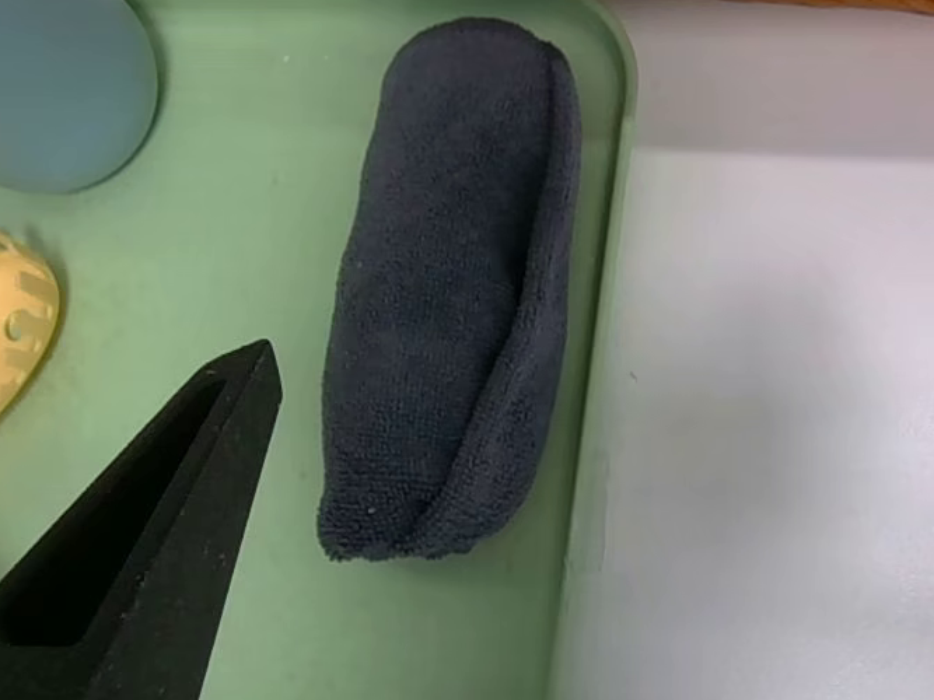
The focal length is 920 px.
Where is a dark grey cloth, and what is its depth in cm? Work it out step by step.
Position in the image: (452, 279)
Opposite edges: (417, 555), (492, 20)
Apparent size = sqrt((492 - 417)^2 + (555 - 20)^2) = 540 px
True size ≈ 12.5 cm
Distance = focal length * true size / apparent size = 920 * 12.5 / 540 = 21.3 cm
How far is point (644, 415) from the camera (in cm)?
24.0
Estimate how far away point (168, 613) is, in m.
0.09
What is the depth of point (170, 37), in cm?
28.7
